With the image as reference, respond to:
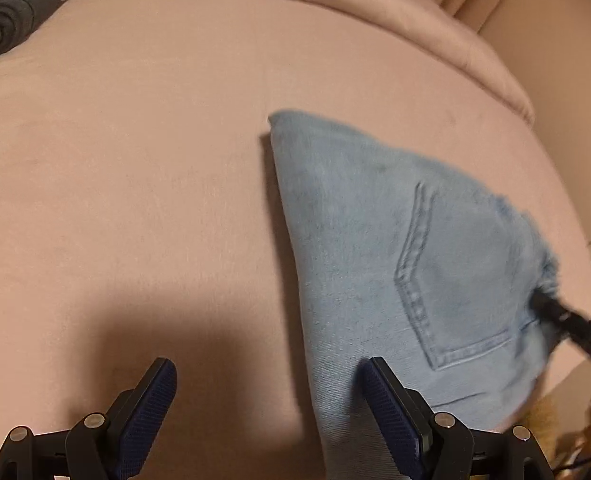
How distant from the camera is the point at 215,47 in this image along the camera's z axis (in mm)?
253

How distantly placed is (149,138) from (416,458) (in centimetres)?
21.4

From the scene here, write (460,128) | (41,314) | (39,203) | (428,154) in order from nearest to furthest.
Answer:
1. (41,314)
2. (39,203)
3. (428,154)
4. (460,128)

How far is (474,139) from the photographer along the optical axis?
35.9cm

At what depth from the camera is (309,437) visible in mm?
121

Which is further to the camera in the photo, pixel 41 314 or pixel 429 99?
pixel 429 99

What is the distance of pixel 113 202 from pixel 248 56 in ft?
0.694

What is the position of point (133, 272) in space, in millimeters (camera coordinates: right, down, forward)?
(-81, 14, 131)

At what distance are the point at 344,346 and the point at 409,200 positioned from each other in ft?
0.306

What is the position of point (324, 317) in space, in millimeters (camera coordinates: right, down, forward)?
(12, 32, 119)

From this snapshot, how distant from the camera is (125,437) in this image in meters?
0.056

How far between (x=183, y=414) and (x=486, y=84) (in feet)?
2.948

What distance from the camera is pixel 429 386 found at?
0.420 feet

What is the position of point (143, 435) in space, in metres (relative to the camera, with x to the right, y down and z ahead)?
(-0.046, 0.058, 0.066)

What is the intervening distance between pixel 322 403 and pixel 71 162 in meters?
0.200

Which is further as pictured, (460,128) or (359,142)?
(460,128)

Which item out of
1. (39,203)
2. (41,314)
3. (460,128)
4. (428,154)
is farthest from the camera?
(460,128)

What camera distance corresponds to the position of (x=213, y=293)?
0.461ft

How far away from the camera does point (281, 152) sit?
0.156 m

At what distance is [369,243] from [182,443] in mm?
129

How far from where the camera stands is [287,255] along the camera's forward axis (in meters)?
0.165

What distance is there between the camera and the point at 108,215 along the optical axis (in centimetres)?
13.9

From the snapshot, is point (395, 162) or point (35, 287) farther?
point (395, 162)
